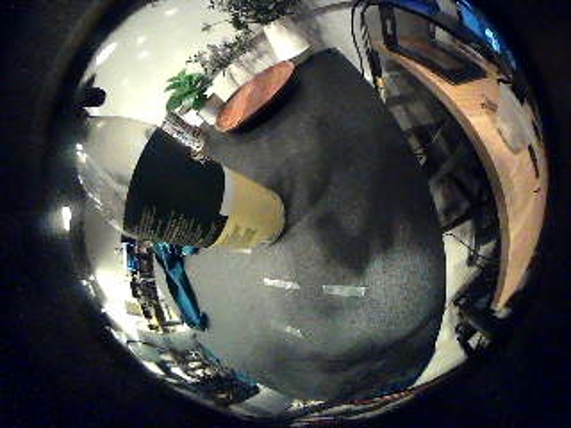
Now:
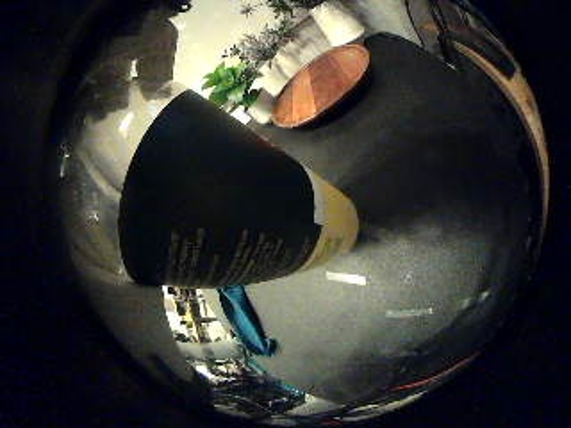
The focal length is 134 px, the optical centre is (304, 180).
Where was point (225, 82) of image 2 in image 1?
[183, 88]
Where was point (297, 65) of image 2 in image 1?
[249, 73]
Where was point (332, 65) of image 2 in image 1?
[268, 79]
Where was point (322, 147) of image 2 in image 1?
[242, 148]
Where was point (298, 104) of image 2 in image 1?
[234, 112]
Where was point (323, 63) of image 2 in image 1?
[264, 76]
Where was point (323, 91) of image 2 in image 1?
[251, 103]
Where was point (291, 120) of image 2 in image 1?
[225, 125]
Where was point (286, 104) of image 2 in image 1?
[227, 111]
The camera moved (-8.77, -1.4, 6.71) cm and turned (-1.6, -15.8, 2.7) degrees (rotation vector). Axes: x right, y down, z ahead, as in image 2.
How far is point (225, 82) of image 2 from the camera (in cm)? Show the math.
In image 1: (183, 88)
Lens distortion: too large to triangulate
Estimated depth ≈ 25.2 cm
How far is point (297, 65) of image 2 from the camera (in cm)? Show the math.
In image 1: (249, 73)
Lens distortion: too large to triangulate
Estimated depth ≈ 33.2 cm
